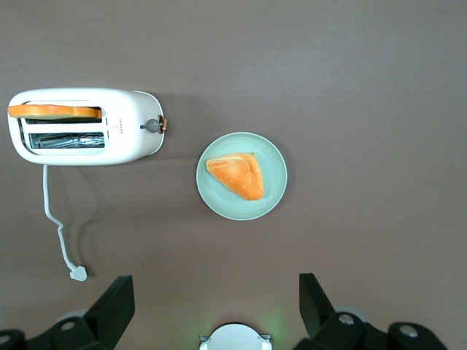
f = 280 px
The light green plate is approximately 0.200 m in width.
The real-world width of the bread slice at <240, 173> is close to 0.104 m.
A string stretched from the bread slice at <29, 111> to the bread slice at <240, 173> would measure 0.370 m.
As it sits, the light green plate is 0.016 m tall.
